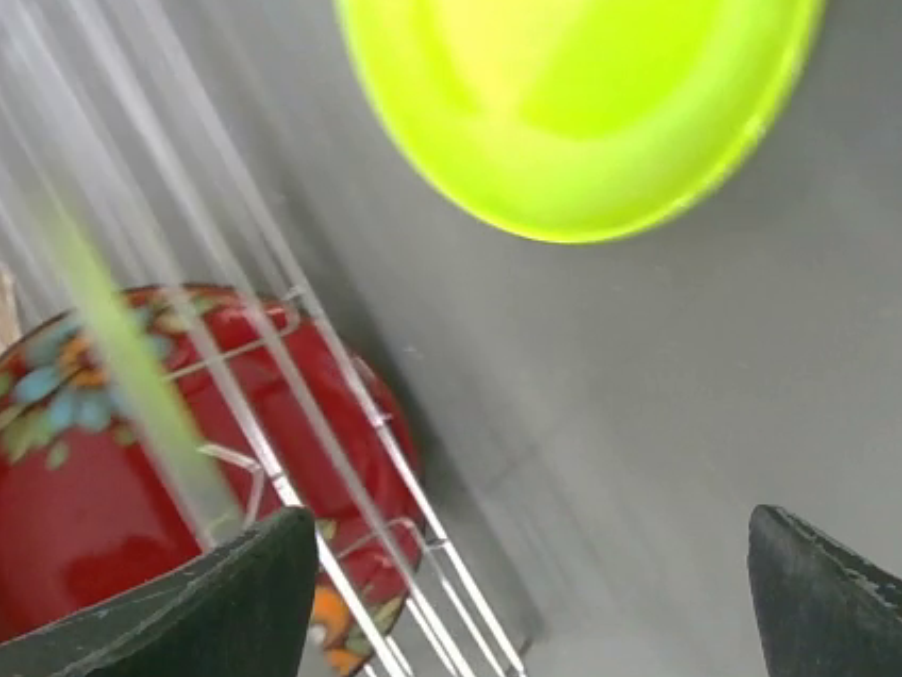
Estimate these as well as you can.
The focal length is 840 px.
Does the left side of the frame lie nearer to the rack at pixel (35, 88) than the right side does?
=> yes
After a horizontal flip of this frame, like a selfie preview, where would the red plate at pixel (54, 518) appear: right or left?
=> right
